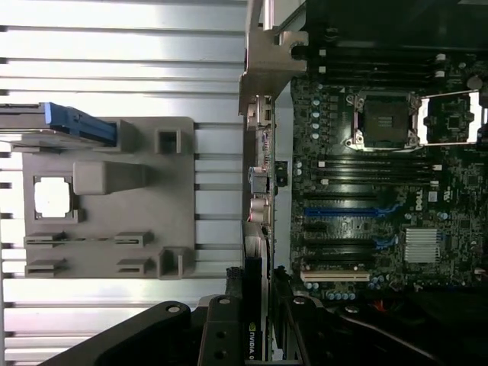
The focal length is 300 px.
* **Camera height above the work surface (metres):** 0.395
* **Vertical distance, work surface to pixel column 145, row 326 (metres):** 0.309
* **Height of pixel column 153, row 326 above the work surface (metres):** 0.309
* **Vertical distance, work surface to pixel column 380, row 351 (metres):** 0.309
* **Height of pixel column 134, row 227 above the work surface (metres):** 0.000
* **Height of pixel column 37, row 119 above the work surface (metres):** 0.156
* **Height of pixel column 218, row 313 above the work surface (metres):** 0.301
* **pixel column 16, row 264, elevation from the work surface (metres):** 0.000
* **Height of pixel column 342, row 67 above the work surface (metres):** 0.020
